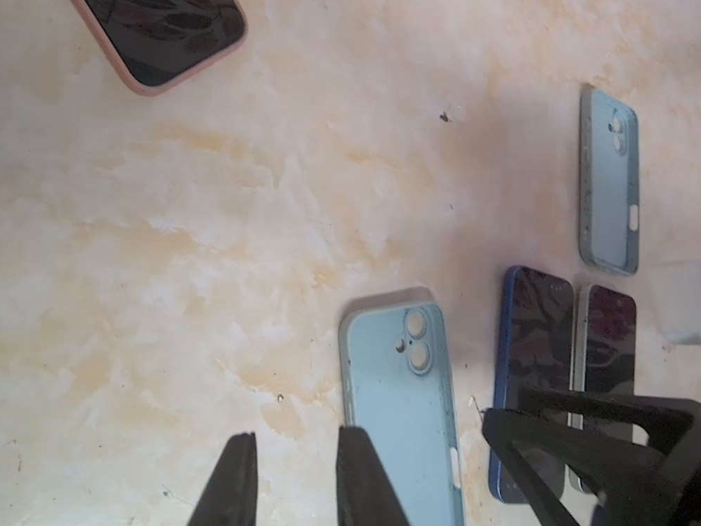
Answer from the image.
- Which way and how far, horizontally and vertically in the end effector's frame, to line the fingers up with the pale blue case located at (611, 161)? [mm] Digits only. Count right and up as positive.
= (289, -80)
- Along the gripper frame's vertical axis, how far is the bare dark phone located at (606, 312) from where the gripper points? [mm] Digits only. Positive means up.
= -166
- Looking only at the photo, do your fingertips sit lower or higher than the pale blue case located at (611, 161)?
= lower
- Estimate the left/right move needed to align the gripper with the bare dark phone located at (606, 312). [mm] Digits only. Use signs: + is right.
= 256
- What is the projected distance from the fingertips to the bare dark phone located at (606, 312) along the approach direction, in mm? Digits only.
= 239
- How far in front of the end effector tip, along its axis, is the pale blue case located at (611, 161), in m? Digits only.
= 0.331
